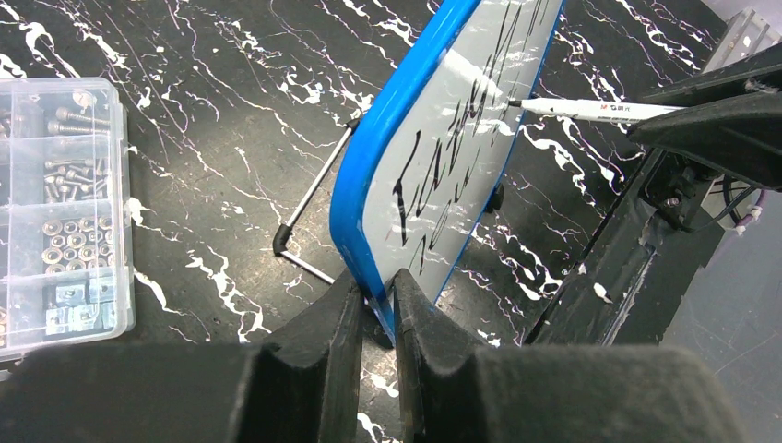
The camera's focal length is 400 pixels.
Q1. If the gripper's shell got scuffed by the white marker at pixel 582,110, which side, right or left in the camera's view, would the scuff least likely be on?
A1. Left.

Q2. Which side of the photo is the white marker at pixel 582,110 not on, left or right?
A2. Left.

